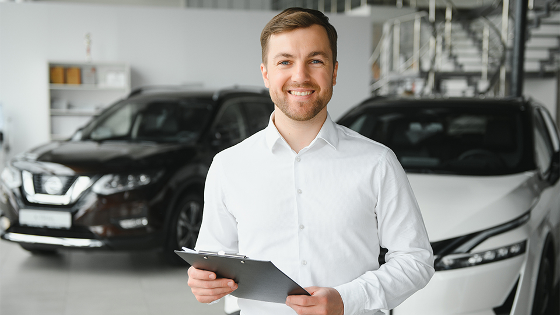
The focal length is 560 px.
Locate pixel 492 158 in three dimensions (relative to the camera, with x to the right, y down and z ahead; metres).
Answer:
(1.27, 0.01, 3.36)

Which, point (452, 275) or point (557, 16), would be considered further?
point (557, 16)

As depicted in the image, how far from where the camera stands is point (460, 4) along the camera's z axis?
544 inches

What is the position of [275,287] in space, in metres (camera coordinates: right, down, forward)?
(-0.01, 0.29, 1.26)

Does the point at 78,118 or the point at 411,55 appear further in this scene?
the point at 411,55

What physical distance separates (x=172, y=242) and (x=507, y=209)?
2.62 metres

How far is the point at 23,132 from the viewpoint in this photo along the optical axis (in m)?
8.81

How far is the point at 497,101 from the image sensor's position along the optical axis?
3.58 metres

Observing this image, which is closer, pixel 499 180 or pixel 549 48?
pixel 499 180

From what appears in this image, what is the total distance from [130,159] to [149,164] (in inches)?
5.6

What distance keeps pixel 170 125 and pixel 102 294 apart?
1.67 meters

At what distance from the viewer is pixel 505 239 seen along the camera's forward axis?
2463mm

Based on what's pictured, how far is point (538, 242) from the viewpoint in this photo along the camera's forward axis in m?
2.66

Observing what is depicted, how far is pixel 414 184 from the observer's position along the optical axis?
9.41 ft

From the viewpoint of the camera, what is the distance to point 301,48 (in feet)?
4.48

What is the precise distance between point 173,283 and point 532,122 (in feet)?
8.91

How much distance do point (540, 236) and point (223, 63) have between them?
7286mm

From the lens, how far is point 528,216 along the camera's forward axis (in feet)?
8.64

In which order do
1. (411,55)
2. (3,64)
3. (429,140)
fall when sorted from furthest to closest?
(411,55)
(3,64)
(429,140)

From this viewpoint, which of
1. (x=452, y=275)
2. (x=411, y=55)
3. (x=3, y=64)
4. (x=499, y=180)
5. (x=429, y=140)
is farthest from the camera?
(x=411, y=55)

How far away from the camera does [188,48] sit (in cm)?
922

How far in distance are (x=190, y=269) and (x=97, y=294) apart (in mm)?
2879

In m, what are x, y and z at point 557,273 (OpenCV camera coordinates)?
(1.61, 0.67, 3.26)
